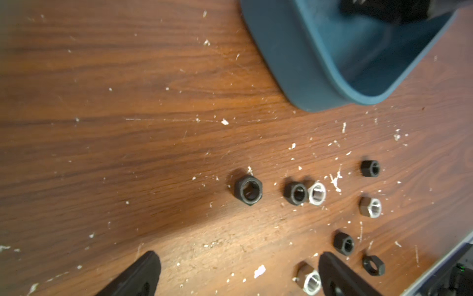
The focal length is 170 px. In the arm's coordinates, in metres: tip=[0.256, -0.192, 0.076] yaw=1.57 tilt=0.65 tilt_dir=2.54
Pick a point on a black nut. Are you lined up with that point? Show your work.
Black nut: pixel (377, 271)
Spot straight below the gripper: (211, 225)
Error right in the image ≈ 0.206 m
Error up in the image ≈ -0.073 m
Image right, in the arm's axes = (cos(yaw), sin(yaw)) = (cos(1.57), sin(1.57)) = (0.001, 1.000)
Image up, in the arm's axes = (-sin(yaw), cos(yaw)) = (-1.000, 0.001)
Move = error right × image right + error up × image up = 0.206 × (0.001, 1.000) + (-0.073) × (-1.000, 0.001) = (0.073, 0.206) m
Target = tip + move = (0.256, -0.192) + (0.073, 0.206) = (0.329, 0.014) m
Length of the move = √(0.073² + 0.206²) = 0.219 m
Lined up (within 0.02 m)? 0.219 ≥ 0.02, so no
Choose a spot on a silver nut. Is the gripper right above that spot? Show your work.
Silver nut: pixel (370, 205)
Spot straight below the gripper: (211, 225)
Error right in the image ≈ 0.200 m
Error up in the image ≈ 0.004 m
Image right, in the arm's axes = (cos(yaw), sin(yaw)) = (cos(1.57), sin(1.57)) = (0.001, 1.000)
Image up, in the arm's axes = (-sin(yaw), cos(yaw)) = (-1.000, 0.001)
Move = error right × image right + error up × image up = 0.200 × (0.001, 1.000) + 0.004 × (-1.000, 0.001) = (-0.004, 0.200) m
Target = tip + move = (0.256, -0.192) + (-0.004, 0.200) = (0.252, 0.008) m
Length of the move = √((-0.004)² + 0.200²) = 0.200 m
Lined up (within 0.02 m)? 0.200 ≥ 0.02, so no
